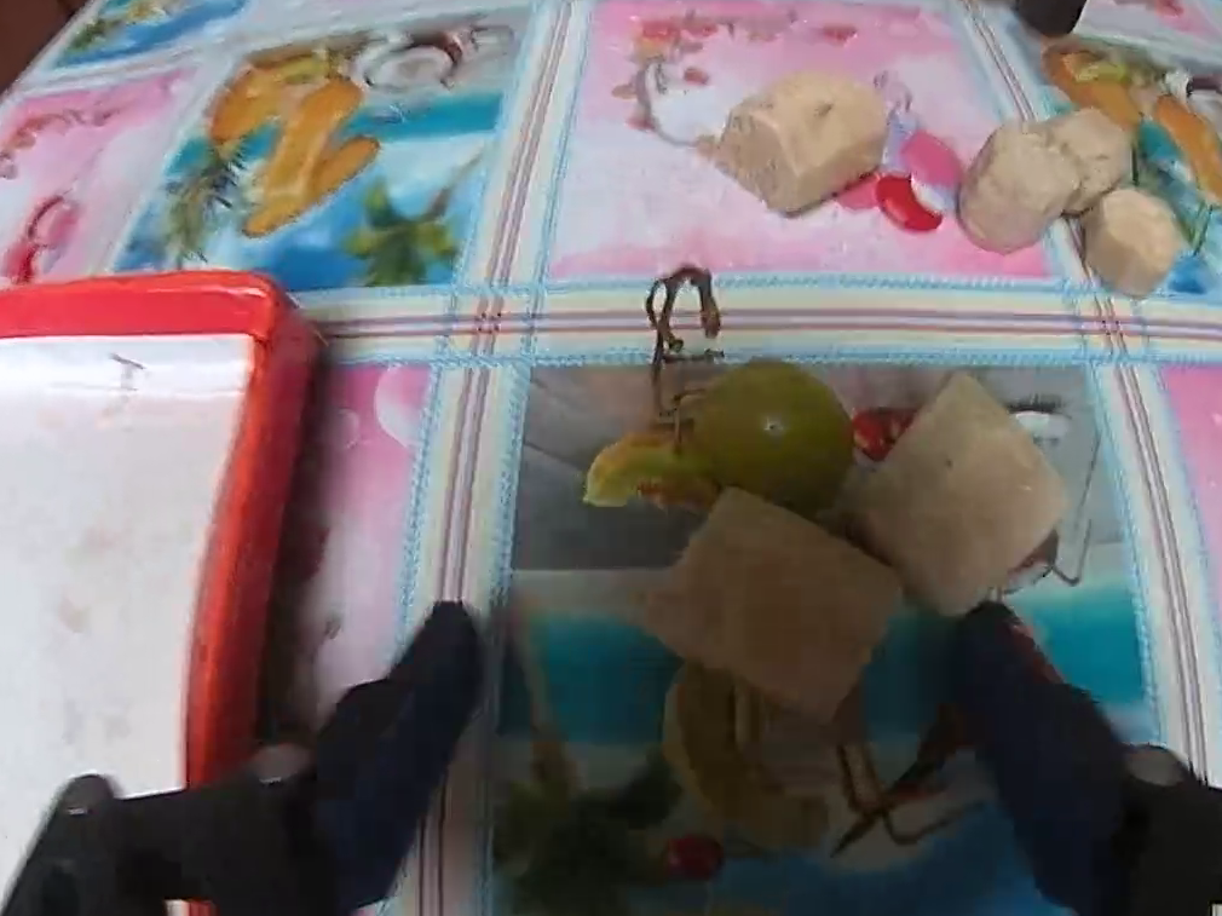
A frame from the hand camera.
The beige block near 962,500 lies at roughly 106 mm from the camera.
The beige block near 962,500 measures 29 mm across.
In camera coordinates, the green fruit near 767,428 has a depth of 121 mm.
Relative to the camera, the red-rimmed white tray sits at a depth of 129 mm.
